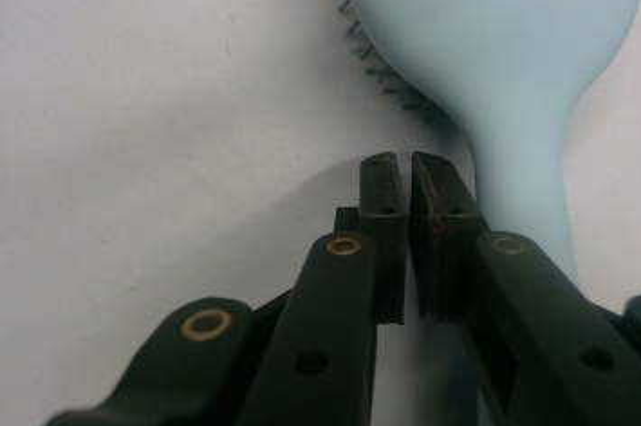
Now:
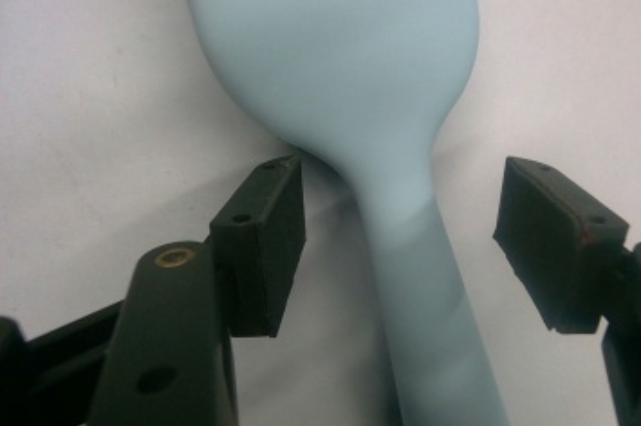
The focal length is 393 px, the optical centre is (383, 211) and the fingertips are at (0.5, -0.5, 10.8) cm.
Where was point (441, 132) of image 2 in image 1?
[578, 106]
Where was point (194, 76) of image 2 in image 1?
[306, 45]
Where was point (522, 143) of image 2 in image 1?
out of view
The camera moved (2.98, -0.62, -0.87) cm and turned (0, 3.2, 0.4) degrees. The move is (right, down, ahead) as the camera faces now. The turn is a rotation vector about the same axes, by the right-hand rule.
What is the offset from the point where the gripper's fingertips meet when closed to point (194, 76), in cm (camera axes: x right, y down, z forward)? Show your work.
Same point in image 1: (306, 45)
Lens distortion: small
Corrected for the turn = (306, 45) rotated by (0, -3.2, -0.4) degrees = (282, 44)
Disparity in x = 282 - 194 = 88 px
Pixels from centre = 282 - 383 = -101 px
Depth = (focal length * move right - pixels from centre * move ahead) / disparity = (393 * 2.98 - (-101) * (-0.87)) / 88 = (1171.14 - 87.87) / 88 = 1083.27 / 88 = 12.3 cm
Right of the camera = (x - centre x) * depth / focal length = (194 - 383) * 12.3 / 393 = -5.9 cm
Down from the camera = (y - centre y) * depth / focal length = (76 - 211) * 12.3 / 393 = -4.2 cm
From the fingertips = (right, down, depth) - fingertips = (-5.9, -4.2, 12.3) - (0.5, -0.5, 10.8) = (-6.4, -3.7, 1.5) cm
Would closing now pinch that exact spot? no
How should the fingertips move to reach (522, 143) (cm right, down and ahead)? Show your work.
Same point in image 1: out of view, so can't triangulate
Depth by eye ≈ 13.9 cm
Right of the camera = (x - centre x) * depth / focal length = (522 - 383) * 13.9 / 393 = 4.9 cm
Down from the camera = (y - centre y) * depth / focal length = (143 - 211) * 13.9 / 393 = -2.4 cm
From the fingertips = (right, down, depth) - fingertips = (4.9, -2.4, 13.9) - (0.5, -0.5, 10.8) = (4.4, -1.9, 3.1) cm
Would closing now pinch that exact spot? no
